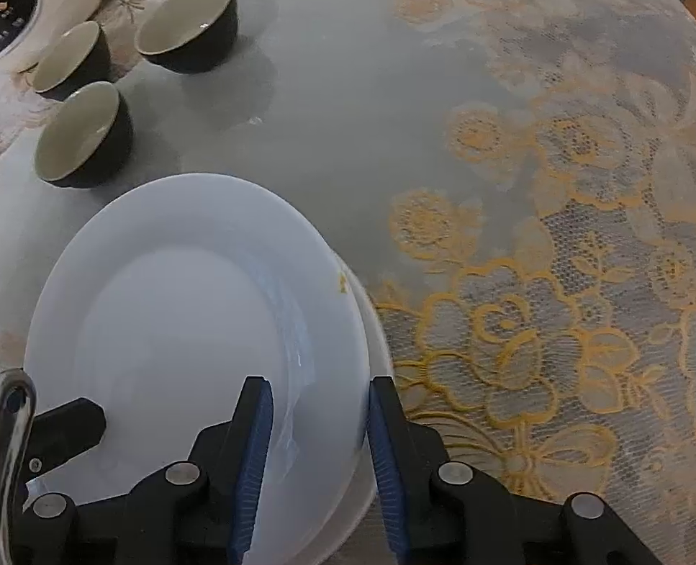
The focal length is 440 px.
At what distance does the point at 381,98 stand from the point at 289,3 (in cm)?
9.9

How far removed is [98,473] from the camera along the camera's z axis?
0.425ft

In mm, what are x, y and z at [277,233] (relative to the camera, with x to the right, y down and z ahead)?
(-21, -15, 133)

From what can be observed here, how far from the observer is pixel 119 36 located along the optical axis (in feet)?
0.828

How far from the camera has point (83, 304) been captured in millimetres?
150

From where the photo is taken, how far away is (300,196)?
0.177 meters

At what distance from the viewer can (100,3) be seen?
28.1 centimetres

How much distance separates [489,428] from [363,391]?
53 millimetres

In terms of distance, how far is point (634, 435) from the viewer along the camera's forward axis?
123 millimetres

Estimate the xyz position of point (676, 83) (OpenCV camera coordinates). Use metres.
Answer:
(0.161, -0.094, 0.154)

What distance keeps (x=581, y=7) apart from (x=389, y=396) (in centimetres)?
21.9

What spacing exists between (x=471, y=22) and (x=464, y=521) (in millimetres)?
212

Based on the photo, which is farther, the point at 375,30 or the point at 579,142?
the point at 375,30

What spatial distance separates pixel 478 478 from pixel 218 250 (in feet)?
0.351

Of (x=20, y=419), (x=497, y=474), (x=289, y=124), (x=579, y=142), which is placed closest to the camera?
(x=20, y=419)

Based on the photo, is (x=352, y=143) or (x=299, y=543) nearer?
(x=299, y=543)

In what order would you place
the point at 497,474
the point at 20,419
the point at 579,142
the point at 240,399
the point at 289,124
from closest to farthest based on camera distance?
1. the point at 20,419
2. the point at 240,399
3. the point at 497,474
4. the point at 579,142
5. the point at 289,124

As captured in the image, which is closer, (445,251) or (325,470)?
(325,470)

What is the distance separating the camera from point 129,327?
143mm

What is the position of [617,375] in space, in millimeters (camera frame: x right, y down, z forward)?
(94, 32, 131)

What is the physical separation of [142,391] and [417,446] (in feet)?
0.321

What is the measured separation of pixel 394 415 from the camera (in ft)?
0.320

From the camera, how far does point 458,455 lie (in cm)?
13.6
